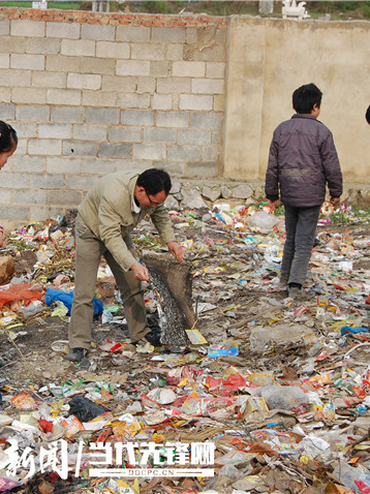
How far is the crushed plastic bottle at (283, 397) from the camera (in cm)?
421.1
